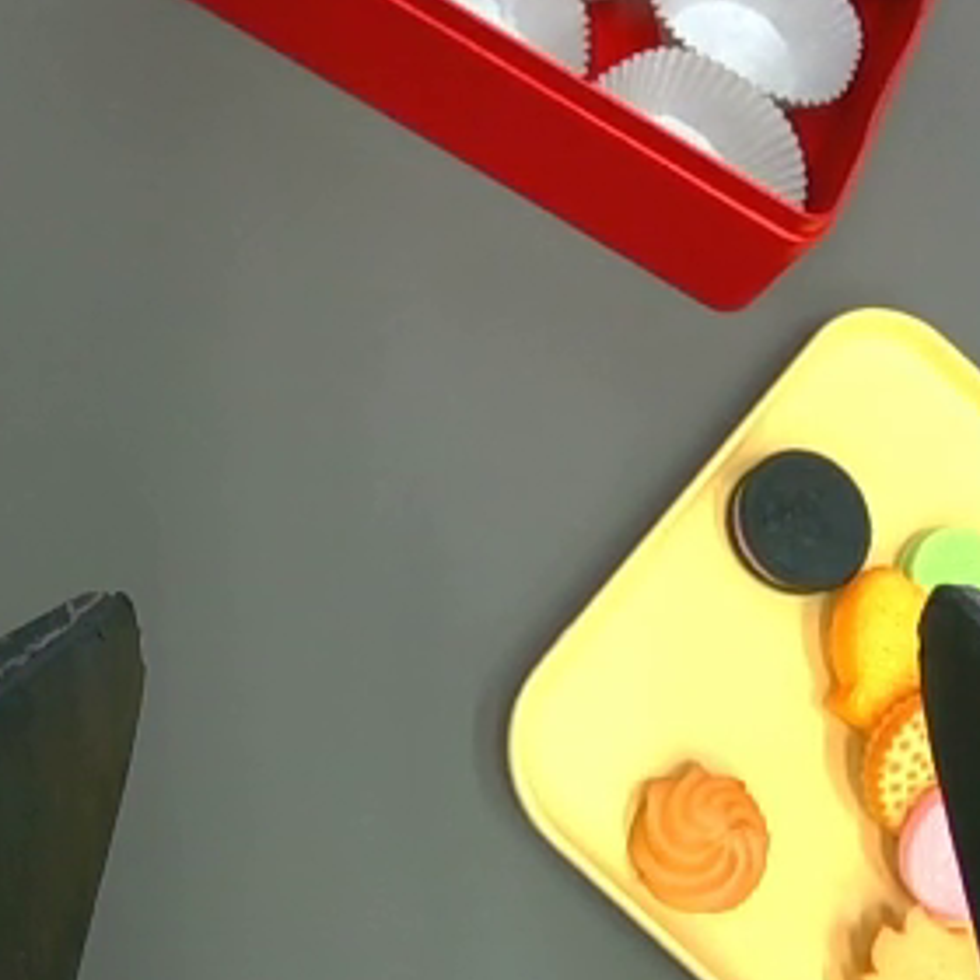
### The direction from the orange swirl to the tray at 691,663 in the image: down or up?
up

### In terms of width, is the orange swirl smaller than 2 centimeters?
no

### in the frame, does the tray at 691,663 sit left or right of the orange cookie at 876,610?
left

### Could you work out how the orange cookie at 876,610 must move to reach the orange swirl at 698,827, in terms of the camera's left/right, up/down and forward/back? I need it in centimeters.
5.9 left / 5.8 down / 3.1 back

